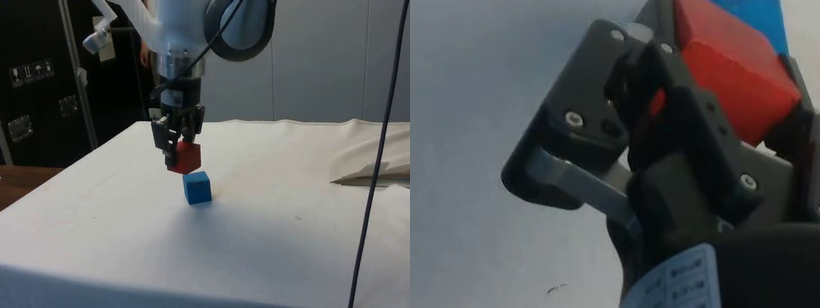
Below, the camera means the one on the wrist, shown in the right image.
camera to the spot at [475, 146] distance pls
That's 0.390m.

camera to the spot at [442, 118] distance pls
That's 0.378m.

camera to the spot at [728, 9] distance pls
That's 0.296m.

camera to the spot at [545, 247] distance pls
That's 0.435m.

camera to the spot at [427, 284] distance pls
That's 0.447m.

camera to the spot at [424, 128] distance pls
That's 0.381m.

